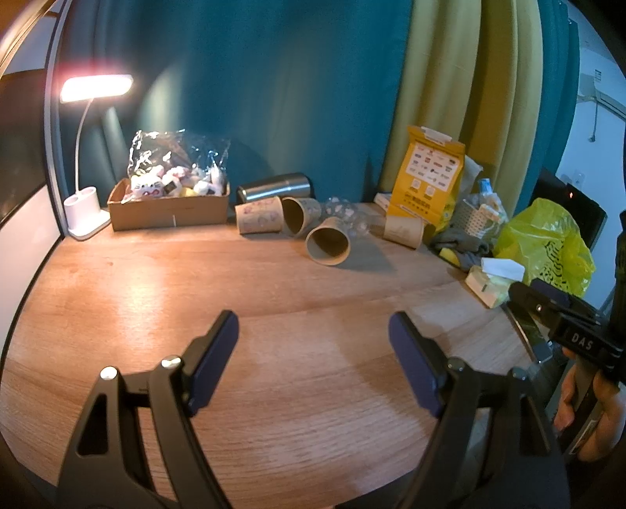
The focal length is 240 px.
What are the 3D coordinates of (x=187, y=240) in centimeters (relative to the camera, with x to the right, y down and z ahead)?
(-23.6, -2.6, 41.4)

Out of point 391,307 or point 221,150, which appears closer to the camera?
point 391,307

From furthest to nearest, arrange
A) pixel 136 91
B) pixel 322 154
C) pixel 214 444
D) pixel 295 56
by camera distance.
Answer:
pixel 322 154, pixel 295 56, pixel 136 91, pixel 214 444

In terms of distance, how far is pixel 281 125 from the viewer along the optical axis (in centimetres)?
51.7

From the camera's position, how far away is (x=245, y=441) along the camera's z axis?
6.95 inches

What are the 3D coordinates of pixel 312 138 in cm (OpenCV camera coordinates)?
(0.0, -29.2, 55.7)

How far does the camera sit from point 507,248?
1.386 feet

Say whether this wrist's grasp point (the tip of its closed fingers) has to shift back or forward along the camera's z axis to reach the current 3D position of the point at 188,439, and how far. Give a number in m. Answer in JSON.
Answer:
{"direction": "back", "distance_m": 0.088}

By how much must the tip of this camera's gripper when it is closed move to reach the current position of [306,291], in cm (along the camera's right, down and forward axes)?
(-0.9, 2.4, 24.1)

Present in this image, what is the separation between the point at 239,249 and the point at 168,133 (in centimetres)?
31.1

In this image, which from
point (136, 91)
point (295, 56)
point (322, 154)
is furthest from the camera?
point (322, 154)

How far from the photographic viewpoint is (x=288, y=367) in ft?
0.851

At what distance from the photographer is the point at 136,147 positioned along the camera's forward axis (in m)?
0.367

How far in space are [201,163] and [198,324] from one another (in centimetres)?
36.3

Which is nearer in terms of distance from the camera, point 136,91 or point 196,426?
point 196,426

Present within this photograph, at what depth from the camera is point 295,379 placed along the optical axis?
24.8 cm

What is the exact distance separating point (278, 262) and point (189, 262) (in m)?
0.155

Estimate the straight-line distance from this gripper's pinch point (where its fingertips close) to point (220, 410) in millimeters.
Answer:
171

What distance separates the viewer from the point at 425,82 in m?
0.513

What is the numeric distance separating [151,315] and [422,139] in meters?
0.648

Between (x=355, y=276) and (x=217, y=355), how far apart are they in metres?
0.354

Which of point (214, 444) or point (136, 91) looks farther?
point (136, 91)

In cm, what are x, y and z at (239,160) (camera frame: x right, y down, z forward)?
(-18.0, -23.1, 54.3)

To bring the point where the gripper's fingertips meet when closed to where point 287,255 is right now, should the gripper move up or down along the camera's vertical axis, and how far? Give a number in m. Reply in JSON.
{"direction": "up", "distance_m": 0.033}

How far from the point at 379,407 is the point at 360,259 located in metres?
0.291

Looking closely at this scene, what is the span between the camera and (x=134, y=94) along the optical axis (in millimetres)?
316

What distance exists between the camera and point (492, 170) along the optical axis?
0.596 metres
